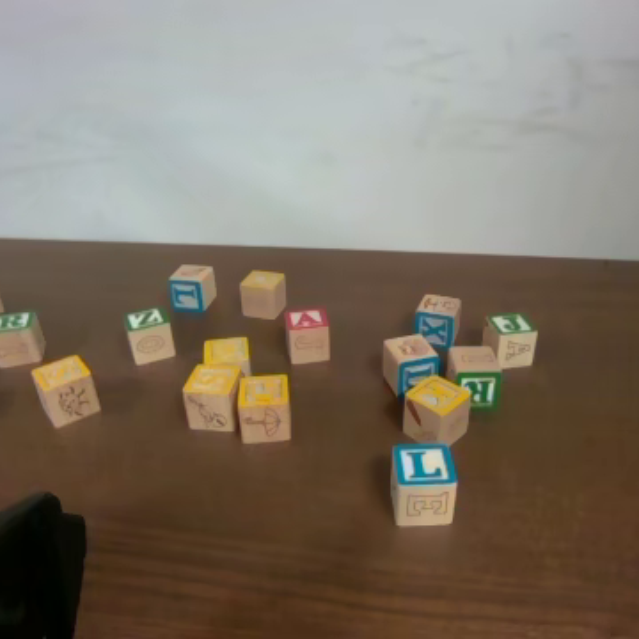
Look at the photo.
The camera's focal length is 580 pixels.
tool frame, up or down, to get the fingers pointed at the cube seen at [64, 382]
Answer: down
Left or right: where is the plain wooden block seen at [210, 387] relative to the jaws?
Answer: left
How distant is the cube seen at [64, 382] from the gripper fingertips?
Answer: ~33.2 cm
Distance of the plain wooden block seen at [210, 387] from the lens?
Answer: ~36.5 cm
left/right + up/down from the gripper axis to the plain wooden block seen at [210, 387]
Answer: 9.0 cm left; 12.1 cm down
